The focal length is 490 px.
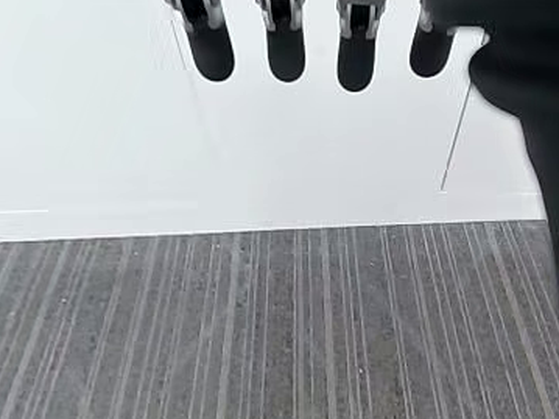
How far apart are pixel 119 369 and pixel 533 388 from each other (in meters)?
0.63

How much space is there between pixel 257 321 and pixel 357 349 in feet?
0.56

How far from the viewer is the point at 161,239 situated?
3.144 feet

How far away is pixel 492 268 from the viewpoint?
834 millimetres

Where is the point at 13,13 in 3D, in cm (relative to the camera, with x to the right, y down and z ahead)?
(-31.0, -23.5, 61.6)

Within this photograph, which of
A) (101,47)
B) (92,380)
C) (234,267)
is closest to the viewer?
(101,47)

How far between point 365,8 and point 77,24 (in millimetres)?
575

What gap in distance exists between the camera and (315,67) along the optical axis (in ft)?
2.11

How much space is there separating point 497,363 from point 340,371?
24.7 cm

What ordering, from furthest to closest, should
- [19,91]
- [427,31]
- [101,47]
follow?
1. [19,91]
2. [101,47]
3. [427,31]

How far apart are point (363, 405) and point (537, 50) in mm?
756

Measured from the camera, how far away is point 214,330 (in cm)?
83.1

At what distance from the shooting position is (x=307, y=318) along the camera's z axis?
32.42 inches

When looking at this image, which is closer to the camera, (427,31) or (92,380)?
(427,31)

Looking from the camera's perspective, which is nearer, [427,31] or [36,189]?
[427,31]

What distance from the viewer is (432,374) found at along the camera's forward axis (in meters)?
0.74

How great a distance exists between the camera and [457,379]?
0.73 metres

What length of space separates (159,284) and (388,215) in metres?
0.42

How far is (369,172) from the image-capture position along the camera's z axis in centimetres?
80.5

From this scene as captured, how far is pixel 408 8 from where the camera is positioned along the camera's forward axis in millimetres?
562

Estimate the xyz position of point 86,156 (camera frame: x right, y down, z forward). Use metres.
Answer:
(-0.295, -0.085, 0.811)

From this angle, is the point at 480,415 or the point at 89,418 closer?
the point at 480,415

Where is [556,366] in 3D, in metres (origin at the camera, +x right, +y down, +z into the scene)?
(0.433, 0.248, 0.719)
